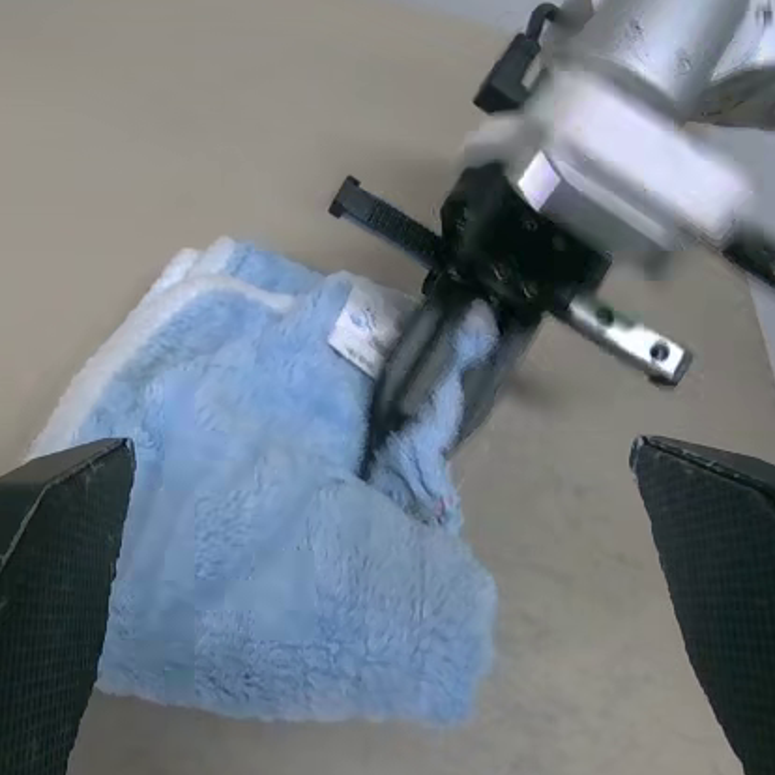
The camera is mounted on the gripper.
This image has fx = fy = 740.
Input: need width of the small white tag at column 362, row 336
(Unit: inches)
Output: It measures about 0.7 in.
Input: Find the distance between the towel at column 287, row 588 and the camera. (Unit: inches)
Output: It's about 6.0 in away.
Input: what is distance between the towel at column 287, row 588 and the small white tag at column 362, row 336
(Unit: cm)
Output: It's about 8.2 cm.
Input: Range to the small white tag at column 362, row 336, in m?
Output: 0.208 m or so.
